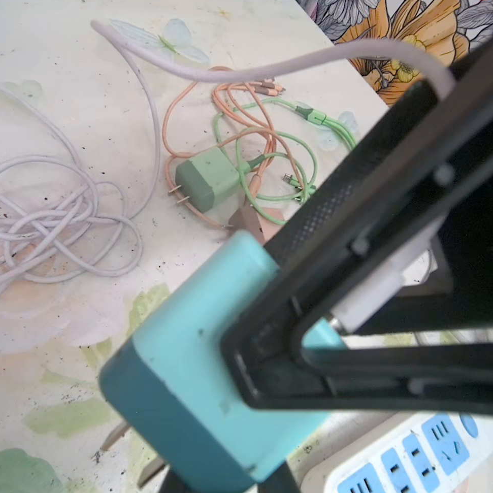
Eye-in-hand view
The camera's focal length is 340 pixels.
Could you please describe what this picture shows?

A black gripper holds a teal charger plug with a pale cable above a light table, where other chargers, tangled cables and a power strip are lying.

Please work out how wide the green plug at (203, 184) is.

52 millimetres

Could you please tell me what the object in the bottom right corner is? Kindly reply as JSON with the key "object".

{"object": "power strip"}

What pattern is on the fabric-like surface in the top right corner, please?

Large flowers

